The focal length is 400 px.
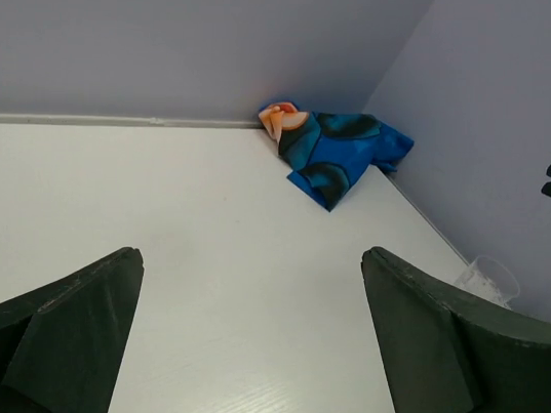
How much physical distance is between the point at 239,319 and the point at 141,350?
126 millimetres

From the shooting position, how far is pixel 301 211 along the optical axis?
710mm

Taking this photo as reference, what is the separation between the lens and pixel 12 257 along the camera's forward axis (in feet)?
1.426

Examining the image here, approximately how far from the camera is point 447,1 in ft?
2.787

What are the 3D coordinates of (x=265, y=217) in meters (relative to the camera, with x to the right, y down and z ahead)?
(-0.017, 0.018, 0.658)

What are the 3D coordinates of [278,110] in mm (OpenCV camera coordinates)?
(6, -201, 838)

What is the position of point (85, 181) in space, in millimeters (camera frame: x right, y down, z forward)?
(-267, -35, 556)

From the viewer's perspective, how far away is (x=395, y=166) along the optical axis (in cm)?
99.1

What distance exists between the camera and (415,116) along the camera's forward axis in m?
0.939

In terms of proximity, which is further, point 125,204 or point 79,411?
point 125,204

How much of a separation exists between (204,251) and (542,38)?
27.76 inches

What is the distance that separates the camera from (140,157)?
0.641 meters

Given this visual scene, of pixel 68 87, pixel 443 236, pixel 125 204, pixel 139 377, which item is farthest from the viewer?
pixel 443 236

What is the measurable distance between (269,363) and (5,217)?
0.358 meters

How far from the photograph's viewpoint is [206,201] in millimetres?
630

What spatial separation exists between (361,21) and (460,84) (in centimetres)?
24.7

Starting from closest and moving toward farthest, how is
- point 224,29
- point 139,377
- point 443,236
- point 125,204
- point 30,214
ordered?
point 139,377 < point 30,214 < point 125,204 < point 224,29 < point 443,236

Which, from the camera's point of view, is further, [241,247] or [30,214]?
[241,247]

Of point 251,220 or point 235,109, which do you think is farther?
point 235,109

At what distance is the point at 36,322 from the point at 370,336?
0.545 m

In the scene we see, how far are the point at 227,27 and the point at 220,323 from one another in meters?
0.491

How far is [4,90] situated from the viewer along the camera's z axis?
575 millimetres

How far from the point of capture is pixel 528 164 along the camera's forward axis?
76.3cm
